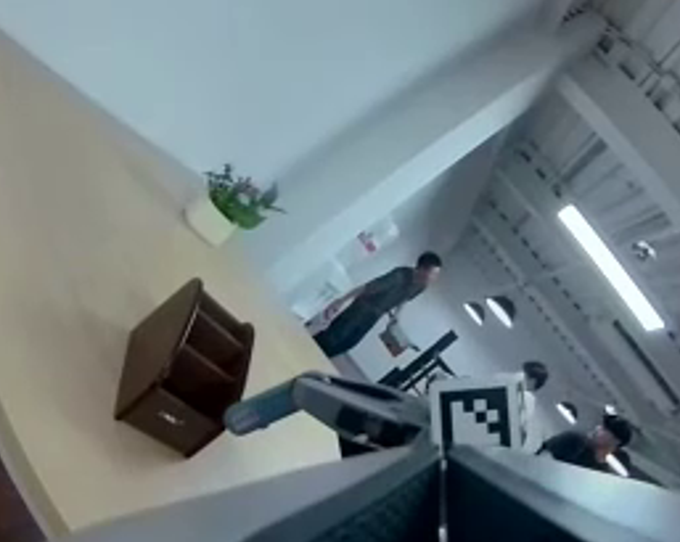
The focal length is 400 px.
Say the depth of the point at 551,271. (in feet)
I'd say 12.2 ft.
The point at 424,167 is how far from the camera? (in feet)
Depth: 6.5 ft.
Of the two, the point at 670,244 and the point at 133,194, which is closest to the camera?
I'd say the point at 133,194.
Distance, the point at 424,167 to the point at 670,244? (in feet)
Best guess: 6.9 ft.
